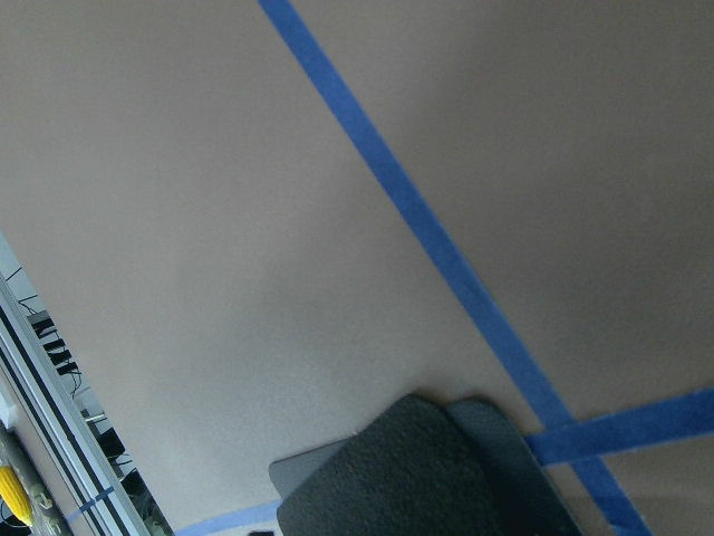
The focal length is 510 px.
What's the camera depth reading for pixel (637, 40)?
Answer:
about 10.0 cm
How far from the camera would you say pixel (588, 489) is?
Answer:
about 14.3 cm
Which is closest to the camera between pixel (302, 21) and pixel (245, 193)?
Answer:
pixel (302, 21)
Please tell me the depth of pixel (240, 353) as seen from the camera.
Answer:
about 25.0 cm
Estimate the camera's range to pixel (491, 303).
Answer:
about 14.4 cm
